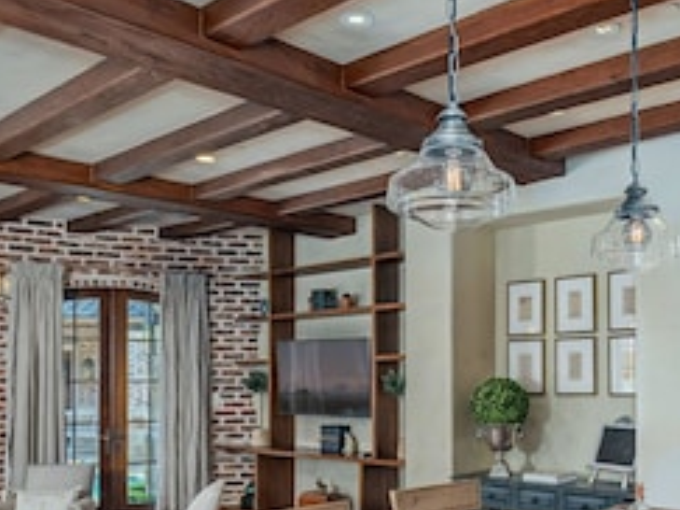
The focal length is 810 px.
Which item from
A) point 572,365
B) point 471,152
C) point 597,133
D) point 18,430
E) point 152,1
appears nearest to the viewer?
point 471,152

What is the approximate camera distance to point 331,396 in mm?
6934

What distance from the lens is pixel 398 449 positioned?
254 inches

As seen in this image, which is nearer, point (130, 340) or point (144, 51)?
point (144, 51)

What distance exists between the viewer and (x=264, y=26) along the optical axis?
3.25 metres

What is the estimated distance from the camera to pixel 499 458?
18.1 feet

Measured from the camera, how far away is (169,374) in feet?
25.1

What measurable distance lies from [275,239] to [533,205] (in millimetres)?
3250

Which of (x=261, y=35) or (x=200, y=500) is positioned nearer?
(x=261, y=35)

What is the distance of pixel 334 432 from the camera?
6.96 meters

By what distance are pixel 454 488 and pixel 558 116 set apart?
2255 millimetres

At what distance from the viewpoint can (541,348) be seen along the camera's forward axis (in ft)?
18.8

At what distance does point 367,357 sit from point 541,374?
5.14 ft

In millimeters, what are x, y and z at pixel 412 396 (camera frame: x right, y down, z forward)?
(569, 1086, 6046)

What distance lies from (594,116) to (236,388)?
4696 mm

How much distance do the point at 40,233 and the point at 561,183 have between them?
454 centimetres

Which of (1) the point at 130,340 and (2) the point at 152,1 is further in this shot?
(1) the point at 130,340

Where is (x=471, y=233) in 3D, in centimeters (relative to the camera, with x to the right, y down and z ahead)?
(98, -13, 591)

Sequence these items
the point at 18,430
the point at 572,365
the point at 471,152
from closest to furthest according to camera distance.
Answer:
the point at 471,152 < the point at 572,365 < the point at 18,430

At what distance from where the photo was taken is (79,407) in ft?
24.5

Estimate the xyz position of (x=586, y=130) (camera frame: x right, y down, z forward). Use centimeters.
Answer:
(144, -70, 467)

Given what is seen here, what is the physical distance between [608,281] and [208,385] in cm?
406

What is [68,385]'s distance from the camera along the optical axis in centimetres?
743
